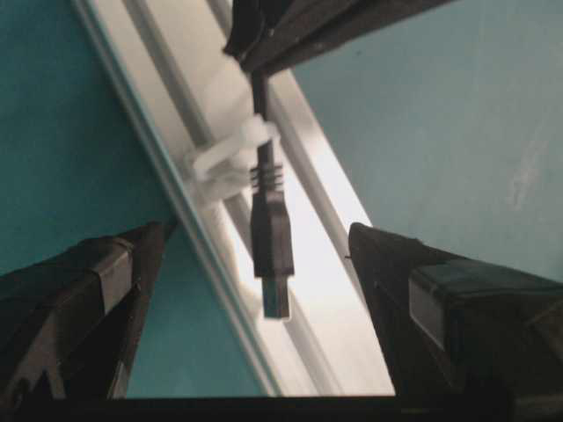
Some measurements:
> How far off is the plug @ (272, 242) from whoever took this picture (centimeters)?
17.1 cm.
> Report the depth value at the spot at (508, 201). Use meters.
0.264 m.
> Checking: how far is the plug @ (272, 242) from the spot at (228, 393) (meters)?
0.073 m.
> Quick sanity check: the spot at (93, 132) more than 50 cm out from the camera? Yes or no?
No.
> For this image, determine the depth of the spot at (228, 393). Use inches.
8.3 in.
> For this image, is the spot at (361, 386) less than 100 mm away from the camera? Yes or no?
No.
